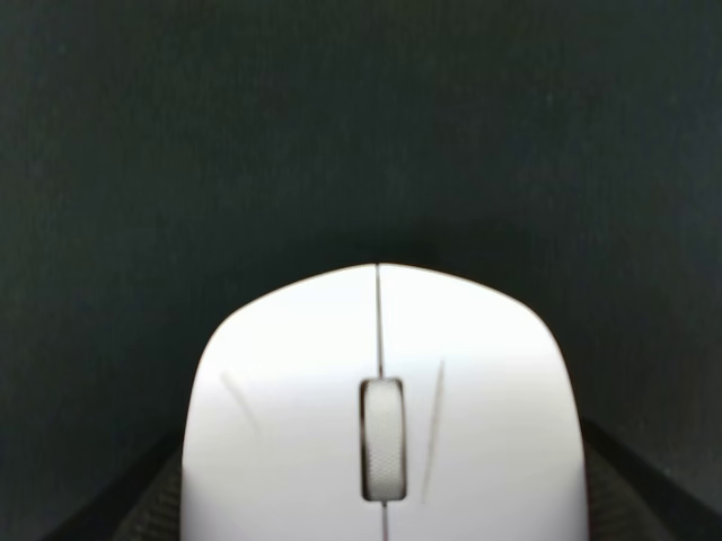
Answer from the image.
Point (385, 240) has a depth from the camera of 4.6 inches.
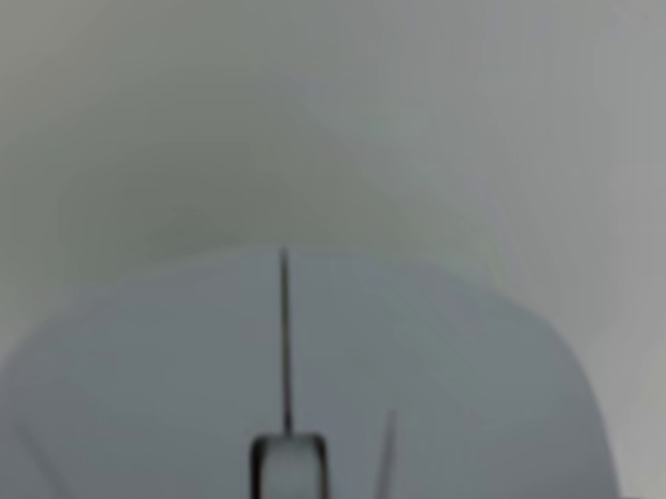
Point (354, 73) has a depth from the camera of 5.6 inches.
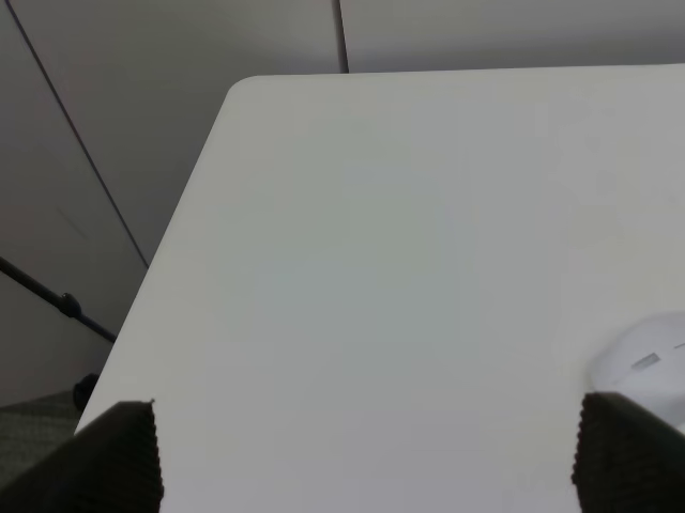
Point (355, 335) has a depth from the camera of 17.3 inches.
